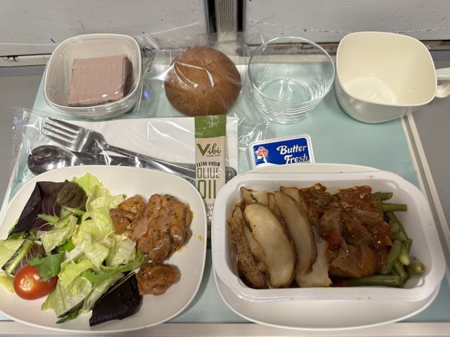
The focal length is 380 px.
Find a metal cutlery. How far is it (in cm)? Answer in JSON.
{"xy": [100, 147], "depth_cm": 32.7}
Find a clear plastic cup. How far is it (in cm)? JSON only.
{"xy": [289, 78], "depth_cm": 36.2}
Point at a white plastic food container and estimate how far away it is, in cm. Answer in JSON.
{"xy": [334, 181], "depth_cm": 26.6}
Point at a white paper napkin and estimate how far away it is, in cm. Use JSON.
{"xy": [162, 137], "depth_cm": 33.2}
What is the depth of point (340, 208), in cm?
26.6
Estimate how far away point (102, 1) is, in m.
0.34
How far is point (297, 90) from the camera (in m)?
0.36
